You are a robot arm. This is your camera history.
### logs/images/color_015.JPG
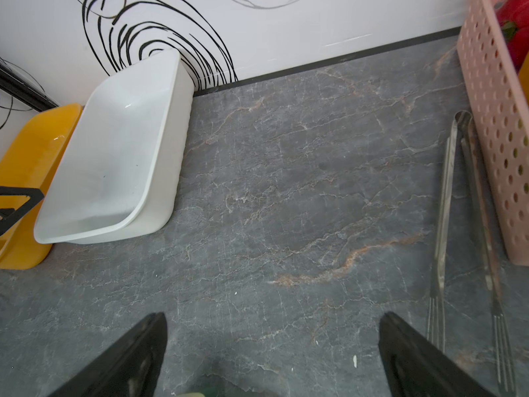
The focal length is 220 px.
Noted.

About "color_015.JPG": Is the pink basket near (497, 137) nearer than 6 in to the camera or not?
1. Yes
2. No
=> 2
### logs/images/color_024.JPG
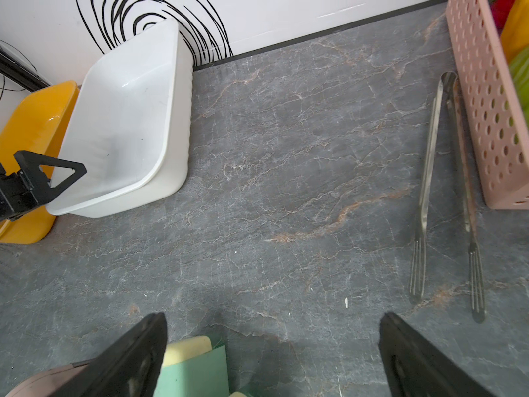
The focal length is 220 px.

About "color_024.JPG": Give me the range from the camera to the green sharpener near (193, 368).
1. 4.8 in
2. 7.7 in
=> 2
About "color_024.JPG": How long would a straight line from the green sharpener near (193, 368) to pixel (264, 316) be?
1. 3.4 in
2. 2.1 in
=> 1
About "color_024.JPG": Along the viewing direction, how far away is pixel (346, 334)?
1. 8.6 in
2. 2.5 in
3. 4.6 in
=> 1
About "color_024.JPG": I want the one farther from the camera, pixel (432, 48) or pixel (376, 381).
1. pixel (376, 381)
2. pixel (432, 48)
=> 2
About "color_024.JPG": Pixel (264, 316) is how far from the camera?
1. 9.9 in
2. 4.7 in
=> 1
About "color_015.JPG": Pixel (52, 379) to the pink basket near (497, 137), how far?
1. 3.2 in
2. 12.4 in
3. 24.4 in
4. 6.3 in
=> 3
